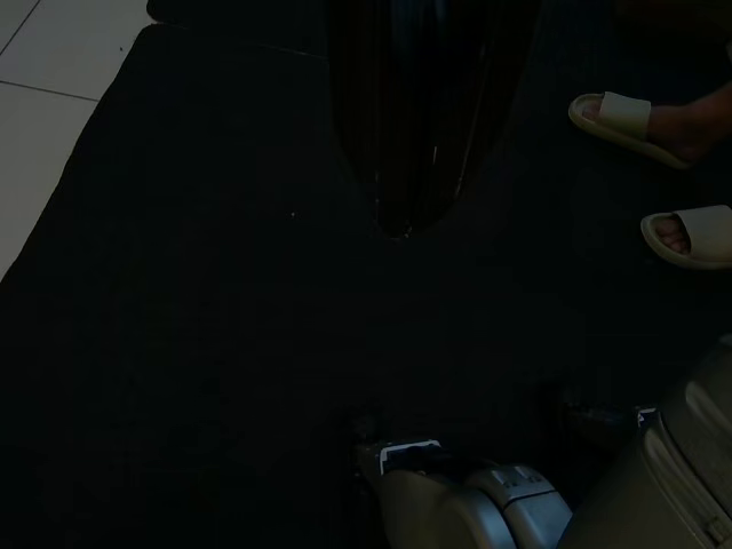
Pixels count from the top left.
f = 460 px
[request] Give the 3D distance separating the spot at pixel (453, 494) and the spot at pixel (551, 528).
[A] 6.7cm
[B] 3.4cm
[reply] [A] 6.7cm
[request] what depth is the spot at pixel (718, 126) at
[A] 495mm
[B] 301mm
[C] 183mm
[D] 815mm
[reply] [D] 815mm
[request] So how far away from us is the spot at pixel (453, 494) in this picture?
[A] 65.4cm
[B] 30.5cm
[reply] [B] 30.5cm
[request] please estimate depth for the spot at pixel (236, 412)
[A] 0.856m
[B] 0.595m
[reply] [B] 0.595m
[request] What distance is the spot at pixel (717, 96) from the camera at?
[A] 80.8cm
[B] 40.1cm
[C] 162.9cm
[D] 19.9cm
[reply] [A] 80.8cm
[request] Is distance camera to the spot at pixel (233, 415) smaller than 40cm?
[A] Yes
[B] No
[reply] [B] No
